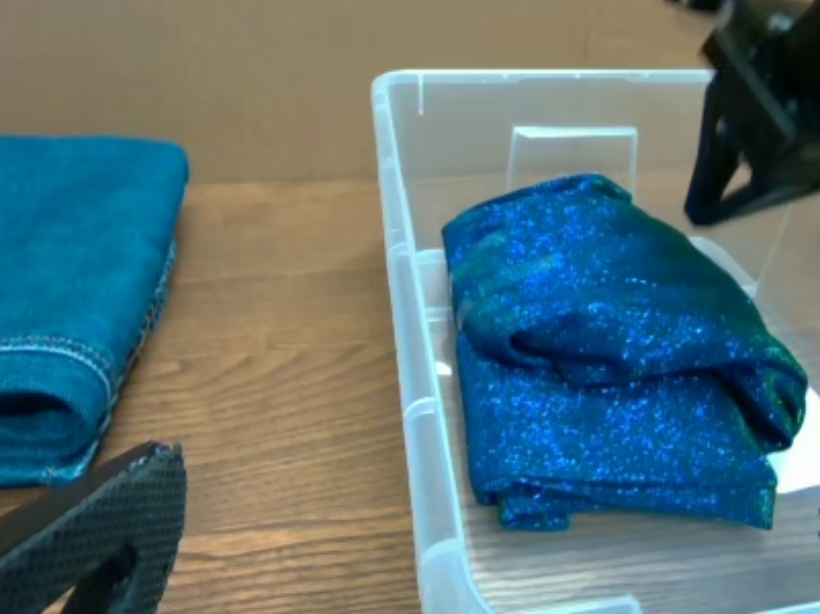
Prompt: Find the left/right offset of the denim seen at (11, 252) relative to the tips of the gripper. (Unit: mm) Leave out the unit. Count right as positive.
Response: -272

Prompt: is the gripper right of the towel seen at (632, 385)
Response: Nope

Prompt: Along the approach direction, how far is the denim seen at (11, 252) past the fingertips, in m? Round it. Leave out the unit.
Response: 0.25

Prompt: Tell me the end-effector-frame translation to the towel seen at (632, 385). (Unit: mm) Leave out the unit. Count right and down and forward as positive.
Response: 58, 113, 167

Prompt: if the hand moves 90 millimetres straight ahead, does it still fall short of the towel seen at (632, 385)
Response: Yep

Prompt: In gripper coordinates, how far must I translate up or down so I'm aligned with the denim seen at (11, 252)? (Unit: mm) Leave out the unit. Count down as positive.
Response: 91

